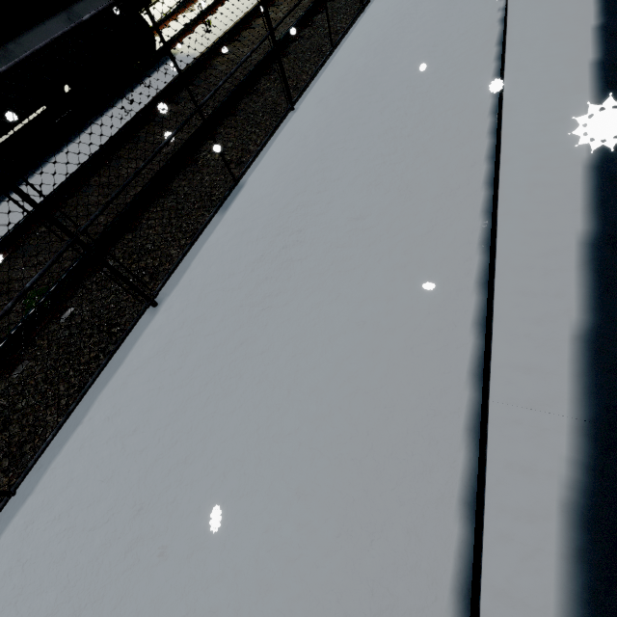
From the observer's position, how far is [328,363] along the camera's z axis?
301 cm

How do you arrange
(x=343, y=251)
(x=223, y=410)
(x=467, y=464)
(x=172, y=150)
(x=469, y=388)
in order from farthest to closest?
(x=172, y=150) → (x=343, y=251) → (x=223, y=410) → (x=469, y=388) → (x=467, y=464)

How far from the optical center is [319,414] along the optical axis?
2.77 meters

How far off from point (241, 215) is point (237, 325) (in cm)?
156

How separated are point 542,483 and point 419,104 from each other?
5440 millimetres

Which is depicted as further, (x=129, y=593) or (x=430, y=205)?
(x=430, y=205)

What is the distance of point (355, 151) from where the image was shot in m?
4.43

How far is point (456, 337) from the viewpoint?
9.28 ft

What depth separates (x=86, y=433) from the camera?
297 cm

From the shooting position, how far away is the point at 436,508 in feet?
7.23

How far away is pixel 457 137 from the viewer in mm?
4395

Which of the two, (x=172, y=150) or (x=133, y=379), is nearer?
(x=133, y=379)

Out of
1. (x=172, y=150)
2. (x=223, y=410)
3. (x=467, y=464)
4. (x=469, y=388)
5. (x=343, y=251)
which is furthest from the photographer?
(x=172, y=150)

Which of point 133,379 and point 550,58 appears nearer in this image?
point 133,379

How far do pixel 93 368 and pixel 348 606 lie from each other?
3.14 meters

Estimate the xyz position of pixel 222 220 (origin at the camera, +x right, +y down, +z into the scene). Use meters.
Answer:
(-1.17, -1.20, 4.18)

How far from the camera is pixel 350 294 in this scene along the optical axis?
3377 mm

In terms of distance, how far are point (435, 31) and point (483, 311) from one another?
21.3 ft

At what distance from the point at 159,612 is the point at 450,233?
170 inches

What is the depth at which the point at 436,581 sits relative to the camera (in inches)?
79.0

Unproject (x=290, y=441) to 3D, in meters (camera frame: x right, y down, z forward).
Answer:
(-0.16, 1.17, 2.71)

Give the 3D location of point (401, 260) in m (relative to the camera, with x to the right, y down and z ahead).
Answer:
(1.04, -0.54, 3.46)

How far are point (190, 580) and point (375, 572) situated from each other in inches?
55.7
